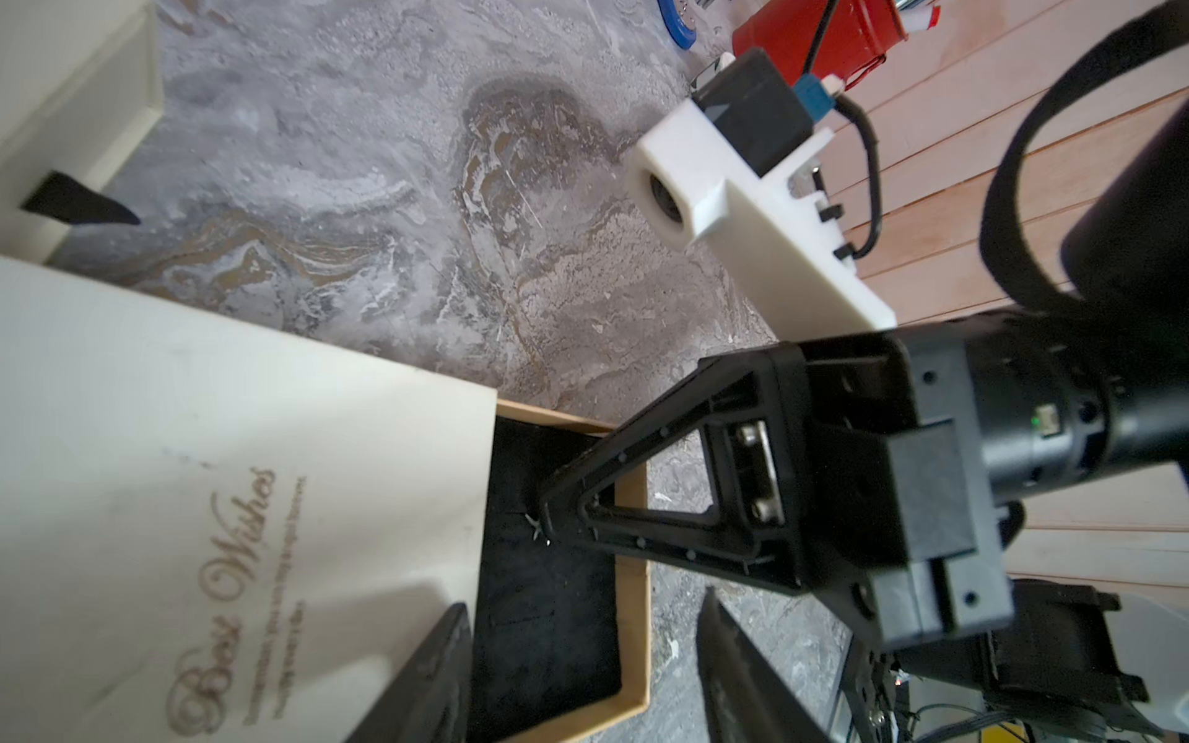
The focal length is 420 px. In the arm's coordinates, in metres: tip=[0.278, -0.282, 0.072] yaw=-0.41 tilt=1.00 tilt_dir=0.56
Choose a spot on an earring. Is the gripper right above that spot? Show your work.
Earring: at (534, 524)
Going straight down, the gripper lands at: (501, 595)
Error right in the image ~ 0.010 m
Error up in the image ~ 0.019 m
Image right, in the arm's axes = (cos(yaw), sin(yaw)) = (cos(-0.41), sin(-0.41)) = (0.917, -0.399)
Image up, in the arm's axes = (-sin(yaw), cos(yaw)) = (0.399, 0.917)
Move = error right * image right + error up * image up = 0.010 * (0.917, -0.399) + 0.019 * (0.399, 0.917) = (0.017, 0.013) m
Goal = tip + move = (0.278, -0.282) + (0.017, 0.013) = (0.295, -0.269) m
Distance to move = sqrt(0.017**2 + 0.013**2) = 0.021 m
Lined up (within 0.02 m)? 0.021 >= 0.02, so no
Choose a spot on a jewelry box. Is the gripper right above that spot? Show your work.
Jewelry box: at (258, 399)
Going straight down, the gripper lands at: (501, 595)
Error right in the image ~ -0.066 m
Error up in the image ~ 0.041 m
Image right, in the arm's axes = (cos(yaw), sin(yaw)) = (cos(-0.41), sin(-0.41)) = (0.917, -0.399)
Image up, in the arm's axes = (-sin(yaw), cos(yaw)) = (0.399, 0.917)
Move = error right * image right + error up * image up = -0.066 * (0.917, -0.399) + 0.041 * (0.399, 0.917) = (-0.044, 0.064) m
Goal = tip + move = (0.278, -0.282) + (-0.044, 0.064) = (0.234, -0.218) m
Distance to move = sqrt((-0.044)**2 + 0.064**2) = 0.078 m
Lined up (within 0.02 m)? 0.078 >= 0.02, so no
